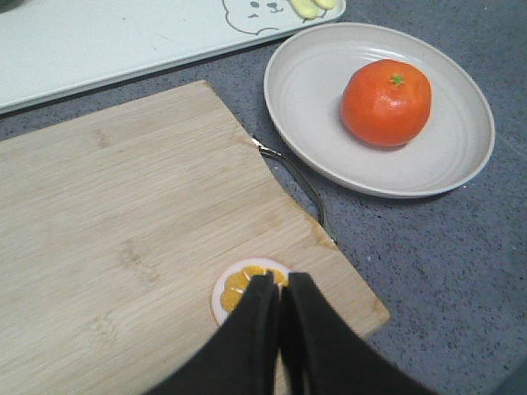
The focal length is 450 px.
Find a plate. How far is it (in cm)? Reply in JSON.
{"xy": [310, 69], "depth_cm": 41.9}
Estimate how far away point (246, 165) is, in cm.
32.8
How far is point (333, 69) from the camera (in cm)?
42.8
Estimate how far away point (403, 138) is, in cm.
35.8
